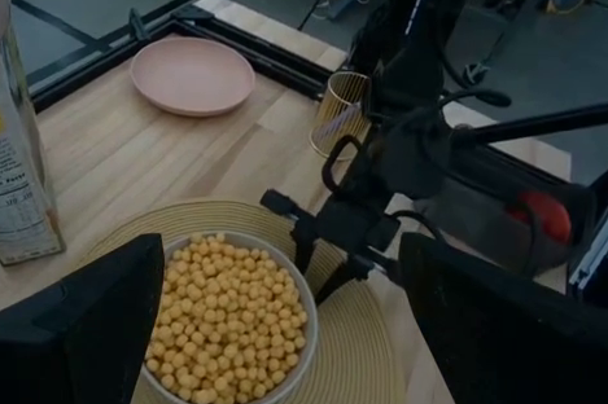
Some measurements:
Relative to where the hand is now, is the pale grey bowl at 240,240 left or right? left
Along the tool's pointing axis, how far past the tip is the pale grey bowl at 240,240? 28.8 centimeters
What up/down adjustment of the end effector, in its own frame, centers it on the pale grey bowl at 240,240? down: 14.8 centimeters
